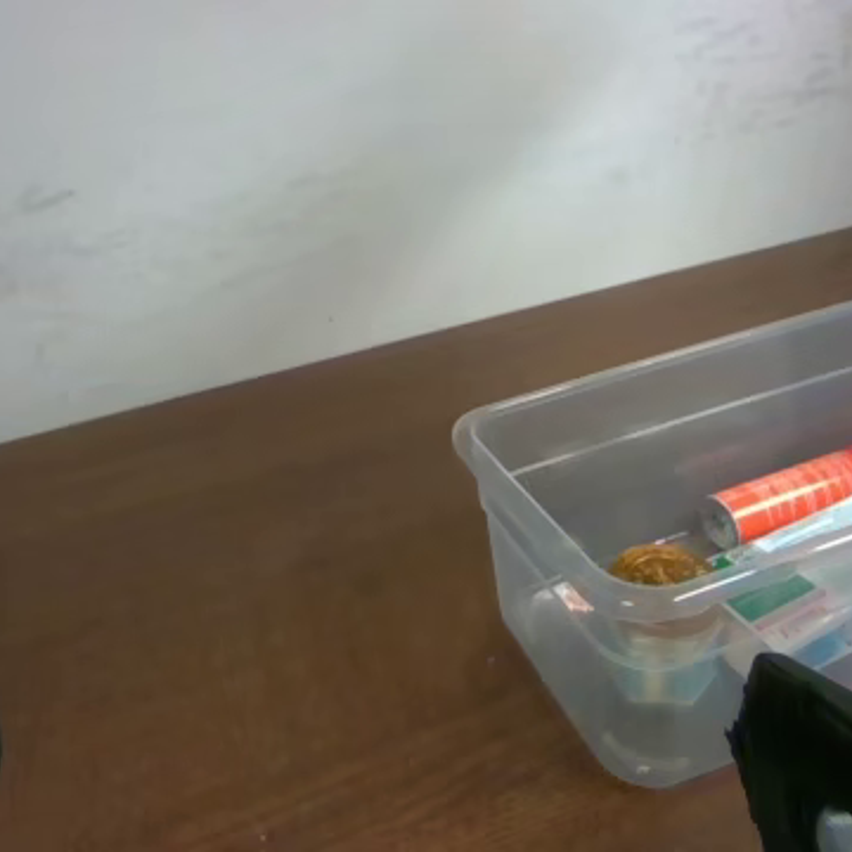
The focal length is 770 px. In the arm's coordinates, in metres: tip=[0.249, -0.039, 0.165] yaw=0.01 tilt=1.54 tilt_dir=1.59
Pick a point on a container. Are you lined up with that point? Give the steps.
Container: at (599, 453)
Going straight down, the gripper lands: below the image
Gap right in the image ≈ 0.088 m
Gap up in the image ≈ 0.241 m
Image right, in the arm's axes = (cos(yaw), sin(yaw)) = (cos(0.01), sin(0.01)) = (1.000, 0.010)
Image up, in the arm's axes = (-sin(yaw), cos(yaw)) = (-0.010, 1.000)
Move = gap right × image right + gap up × image up = 0.088 × (1.000, 0.010) + 0.241 × (-0.010, 1.000) = (0.086, 0.242) m
Goal = tip + move = (0.249, -0.039) + (0.086, 0.242) = (0.335, 0.203) m
Distance to move = √(0.086² + 0.242²) = 0.257 m
Lined up (within 0.02 m)? 0.257 ≥ 0.02, so no
